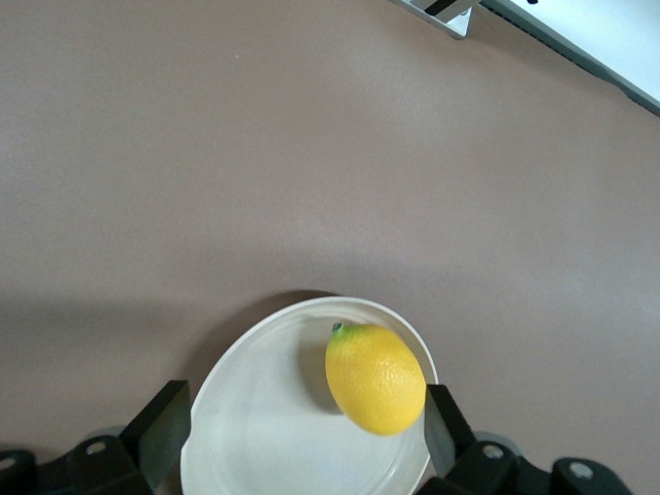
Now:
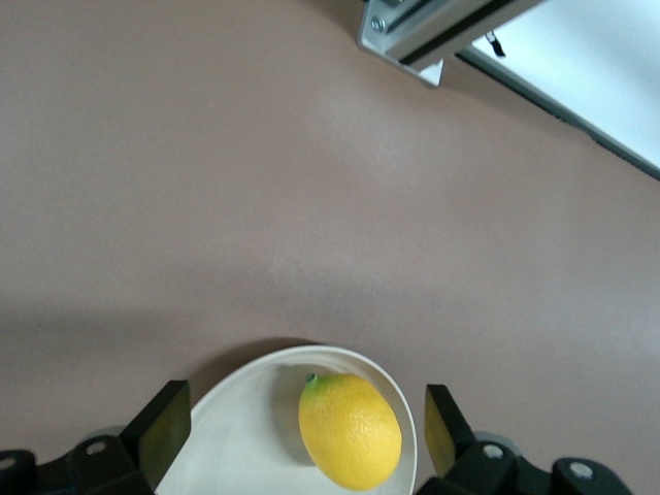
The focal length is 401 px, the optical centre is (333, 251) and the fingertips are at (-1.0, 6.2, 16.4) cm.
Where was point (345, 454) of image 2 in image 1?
[371, 399]
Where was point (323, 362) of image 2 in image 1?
[348, 315]
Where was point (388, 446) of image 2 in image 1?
[413, 392]
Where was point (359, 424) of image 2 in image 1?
[385, 371]
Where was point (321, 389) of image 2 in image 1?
[347, 337]
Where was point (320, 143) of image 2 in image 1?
[344, 96]
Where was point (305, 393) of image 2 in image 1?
[332, 341]
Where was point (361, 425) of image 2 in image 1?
[387, 372]
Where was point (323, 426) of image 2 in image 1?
[350, 372]
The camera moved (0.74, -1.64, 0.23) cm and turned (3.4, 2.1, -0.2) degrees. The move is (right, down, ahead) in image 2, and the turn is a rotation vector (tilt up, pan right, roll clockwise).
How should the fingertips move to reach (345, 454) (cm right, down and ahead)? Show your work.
In image 1: (371, 399)
Lens distortion: small
With the camera's turn undone = (371, 399) rotated by (-3.4, -2.1, 0.2) degrees = (356, 426)
Disparity in y = 426 - 454 = -28 px
Pixels from centre = 426 - 251 = 175 px
Depth = (focal length * move down - pixels from centre * move ahead) / disparity = (401 * (-1.64) - 175 * 0.23) / (-28) = (-657.64 - 40.25) / (-28) = -697.89 / (-28) = 24.9 cm
Right of the camera = (x - centre x) * depth / focal length = (345 - 333) * 24.9 / 401 = 0.7 cm
Down from the camera = (y - centre y) * depth / focal length = (454 - 251) * 24.9 / 401 = 12.6 cm
Offset = (right, down, depth) - fingertips = (0.7, 12.6, 24.9) - (-1.0, 6.2, 16.4) = (1.7, 6.4, 8.5) cm
Would closing now pinch that exact spot? no
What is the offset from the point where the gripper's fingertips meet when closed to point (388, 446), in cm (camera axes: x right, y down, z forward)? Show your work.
In image 1: (413, 392)
Lens distortion: small
With the camera's turn undone = (413, 392) rotated by (-3.4, -2.1, 0.2) degrees = (399, 419)
Disparity in y = 419 - 446 = -27 px
Pixels from centre = 419 - 251 = 168 px
Depth = (focal length * move down - pixels from centre * move ahead) / disparity = (401 * (-1.64) - 168 * 0.23) / (-27) = (-657.64 - 38.64) / (-27) = -696.28 / (-27) = 25.8 cm
Right of the camera = (x - centre x) * depth / focal length = (388 - 333) * 25.8 / 401 = 3.5 cm
Down from the camera = (y - centre y) * depth / focal length = (446 - 251) * 25.8 / 401 = 12.5 cm
Offset = (right, down, depth) - fingertips = (3.5, 12.5, 25.8) - (-1.0, 6.2, 16.4) = (4.5, 6.3, 9.4) cm
Would closing now pinch that exact spot? no
